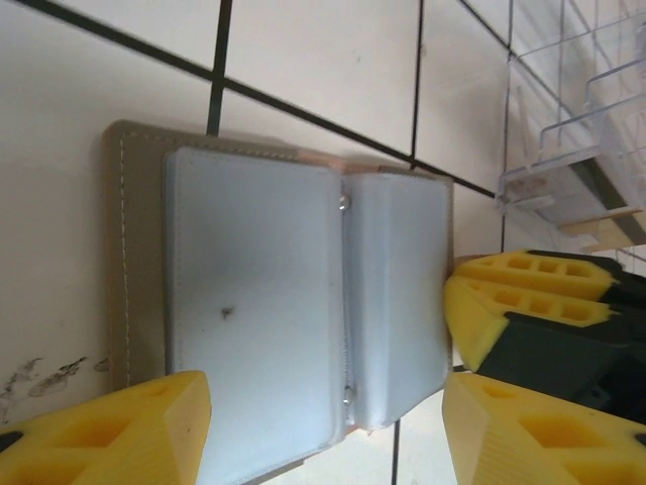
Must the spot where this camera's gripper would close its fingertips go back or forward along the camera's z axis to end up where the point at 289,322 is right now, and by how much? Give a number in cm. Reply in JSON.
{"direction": "forward", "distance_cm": 3.3}

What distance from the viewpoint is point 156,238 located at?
0.105m

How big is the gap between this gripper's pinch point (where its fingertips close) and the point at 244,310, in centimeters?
3.6

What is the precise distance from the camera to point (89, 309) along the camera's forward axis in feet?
0.311

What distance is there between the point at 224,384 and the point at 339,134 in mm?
97

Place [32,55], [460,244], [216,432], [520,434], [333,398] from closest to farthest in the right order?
[520,434]
[32,55]
[216,432]
[333,398]
[460,244]

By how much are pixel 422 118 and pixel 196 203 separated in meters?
0.125

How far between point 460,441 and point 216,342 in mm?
66

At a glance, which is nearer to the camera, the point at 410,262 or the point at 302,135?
the point at 302,135

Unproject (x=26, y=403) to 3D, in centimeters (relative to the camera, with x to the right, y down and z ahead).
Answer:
(-6.5, 3.5, 8.7)

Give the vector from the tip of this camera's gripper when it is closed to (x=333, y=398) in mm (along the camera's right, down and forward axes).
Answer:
(3, 20, 46)

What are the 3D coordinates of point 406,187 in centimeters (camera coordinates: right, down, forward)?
(3.5, -2.3, 16.3)

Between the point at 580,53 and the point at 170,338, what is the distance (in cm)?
43.3

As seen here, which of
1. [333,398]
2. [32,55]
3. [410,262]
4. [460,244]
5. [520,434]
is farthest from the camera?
[460,244]

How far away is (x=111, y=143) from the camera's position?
98mm

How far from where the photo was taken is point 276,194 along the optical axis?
0.124 meters

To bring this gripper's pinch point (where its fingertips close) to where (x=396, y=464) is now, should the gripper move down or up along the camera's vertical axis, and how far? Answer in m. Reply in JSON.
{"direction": "down", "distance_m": 0.063}

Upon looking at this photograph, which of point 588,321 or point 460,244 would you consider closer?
point 588,321

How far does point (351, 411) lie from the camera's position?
151 mm

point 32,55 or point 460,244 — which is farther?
point 460,244

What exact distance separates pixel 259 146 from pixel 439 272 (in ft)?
0.344

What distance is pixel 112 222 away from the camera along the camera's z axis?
3.86 inches

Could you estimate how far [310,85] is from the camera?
14.3 cm

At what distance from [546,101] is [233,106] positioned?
279 millimetres

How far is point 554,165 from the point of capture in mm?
223

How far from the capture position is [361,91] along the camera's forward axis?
6.34 inches

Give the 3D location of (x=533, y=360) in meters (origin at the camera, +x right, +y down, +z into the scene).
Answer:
(0.080, 0.043, 0.148)
